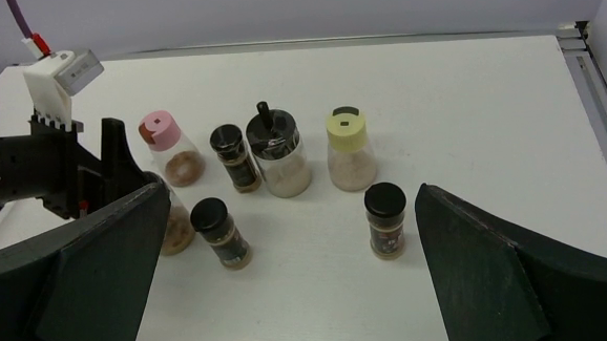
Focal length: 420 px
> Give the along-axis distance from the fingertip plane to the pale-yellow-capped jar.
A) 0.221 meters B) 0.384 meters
A) 0.221 meters
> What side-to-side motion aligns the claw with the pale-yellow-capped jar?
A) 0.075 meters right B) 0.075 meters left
A) 0.075 meters right
